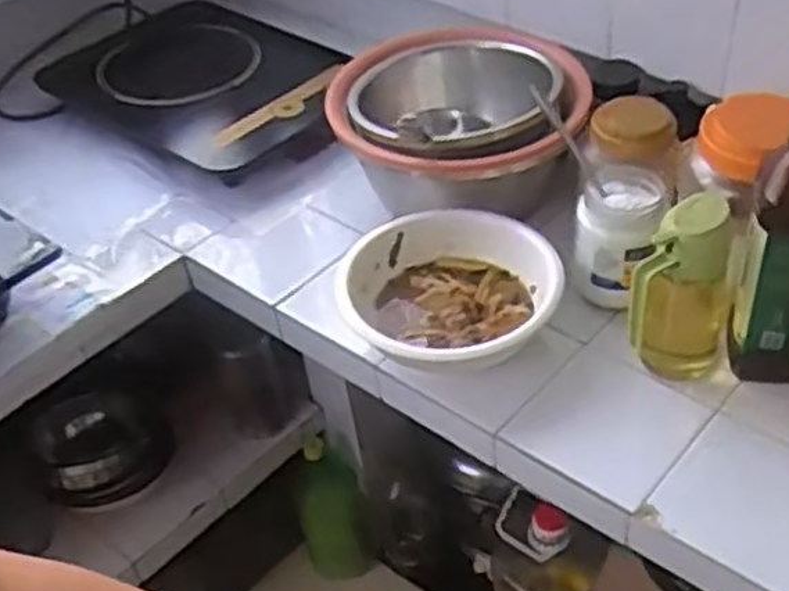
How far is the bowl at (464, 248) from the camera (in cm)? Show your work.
Edge pixels: (334, 286), (565, 286)
Real span ≈ 23.7 cm
Span in the image = 565 - 334 = 231 px
Focal length ≈ 920 px
Depth = focal length × real span / span in the image = 920 × 23.7 / 231 = 94.4 cm
